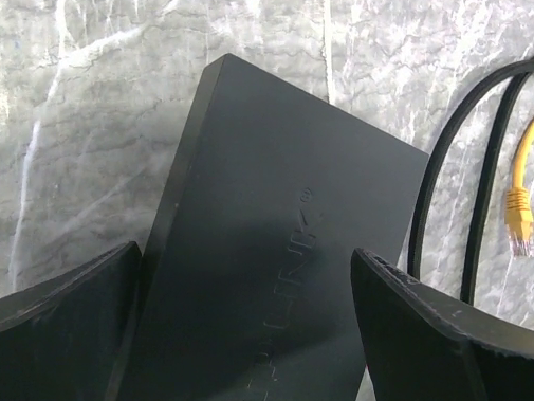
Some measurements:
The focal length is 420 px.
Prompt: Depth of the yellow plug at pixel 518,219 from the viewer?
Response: About 26.2 cm

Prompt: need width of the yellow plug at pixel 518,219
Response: About 1.8 cm

